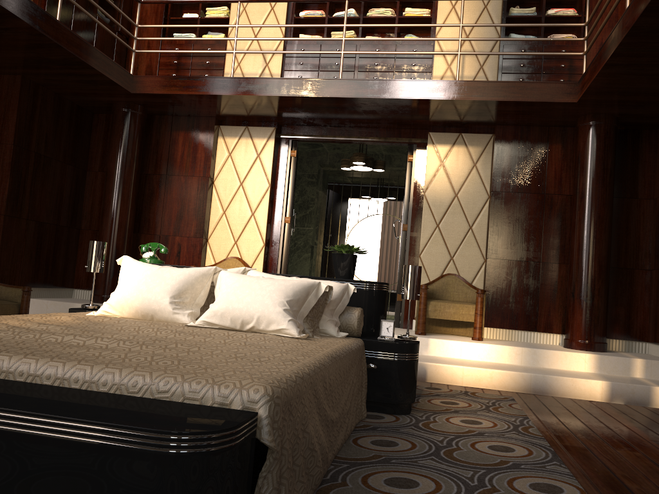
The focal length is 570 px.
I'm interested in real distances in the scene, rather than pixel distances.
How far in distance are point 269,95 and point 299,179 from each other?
2378 millimetres

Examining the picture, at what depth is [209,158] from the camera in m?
5.66

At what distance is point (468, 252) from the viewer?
5.22m

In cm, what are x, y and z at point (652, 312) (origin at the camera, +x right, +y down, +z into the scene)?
(268, 54, 473)

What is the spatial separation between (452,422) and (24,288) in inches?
131

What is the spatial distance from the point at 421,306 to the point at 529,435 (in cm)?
215

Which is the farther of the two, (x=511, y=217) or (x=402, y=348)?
(x=511, y=217)

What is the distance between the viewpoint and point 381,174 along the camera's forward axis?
7.32 metres

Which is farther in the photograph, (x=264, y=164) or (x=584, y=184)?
(x=264, y=164)

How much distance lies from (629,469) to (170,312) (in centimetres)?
199

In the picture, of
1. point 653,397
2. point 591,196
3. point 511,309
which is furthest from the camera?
point 511,309

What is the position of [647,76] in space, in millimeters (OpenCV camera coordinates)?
(2149, -1149, 3853)

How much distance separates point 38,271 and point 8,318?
3371 millimetres

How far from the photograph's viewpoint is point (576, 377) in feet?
12.7

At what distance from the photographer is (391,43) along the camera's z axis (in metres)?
5.60

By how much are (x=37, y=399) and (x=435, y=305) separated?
3914 mm

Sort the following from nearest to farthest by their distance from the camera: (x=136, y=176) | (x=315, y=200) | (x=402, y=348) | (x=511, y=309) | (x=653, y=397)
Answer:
(x=402, y=348)
(x=653, y=397)
(x=511, y=309)
(x=136, y=176)
(x=315, y=200)

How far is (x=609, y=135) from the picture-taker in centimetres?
465

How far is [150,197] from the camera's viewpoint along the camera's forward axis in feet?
18.9

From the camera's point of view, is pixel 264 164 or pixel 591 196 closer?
pixel 591 196

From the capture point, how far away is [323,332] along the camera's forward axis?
273cm

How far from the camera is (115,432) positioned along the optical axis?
1.04 m

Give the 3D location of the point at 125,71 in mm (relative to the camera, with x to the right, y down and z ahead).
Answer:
(-1800, -1550, 5043)
